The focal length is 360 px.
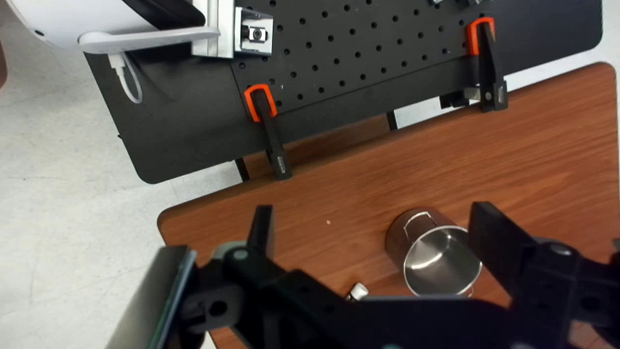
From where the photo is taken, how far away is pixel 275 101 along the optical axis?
397 mm

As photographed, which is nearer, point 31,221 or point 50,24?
point 50,24

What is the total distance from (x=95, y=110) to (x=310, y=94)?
2.881ft

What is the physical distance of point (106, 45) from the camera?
0.253 meters

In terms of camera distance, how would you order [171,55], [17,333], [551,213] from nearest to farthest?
[171,55]
[551,213]
[17,333]

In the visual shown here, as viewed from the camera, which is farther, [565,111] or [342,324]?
[565,111]

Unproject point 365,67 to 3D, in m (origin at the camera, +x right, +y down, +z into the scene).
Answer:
(0.063, -0.121, 0.406)

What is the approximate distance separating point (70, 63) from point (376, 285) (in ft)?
3.308

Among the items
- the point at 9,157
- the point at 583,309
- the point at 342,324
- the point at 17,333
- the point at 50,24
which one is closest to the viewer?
the point at 342,324

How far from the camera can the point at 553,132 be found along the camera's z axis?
46.6cm

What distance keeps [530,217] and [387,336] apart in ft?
1.685

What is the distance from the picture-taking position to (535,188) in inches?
19.08

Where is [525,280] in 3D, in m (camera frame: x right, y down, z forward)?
(0.056, 0.027, 0.094)

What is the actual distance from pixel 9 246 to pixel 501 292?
131.8 centimetres

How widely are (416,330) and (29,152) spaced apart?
1260 millimetres

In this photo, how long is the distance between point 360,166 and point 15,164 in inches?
42.74

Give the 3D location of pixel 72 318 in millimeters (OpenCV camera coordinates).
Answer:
(-780, 473, 1188)

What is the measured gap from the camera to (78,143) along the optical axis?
1043mm

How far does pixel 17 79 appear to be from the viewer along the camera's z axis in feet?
3.219

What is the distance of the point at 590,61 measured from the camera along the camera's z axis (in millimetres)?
1267

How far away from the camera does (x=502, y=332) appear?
2.89 inches

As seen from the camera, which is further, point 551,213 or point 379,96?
point 551,213

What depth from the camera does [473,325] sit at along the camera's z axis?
86 millimetres
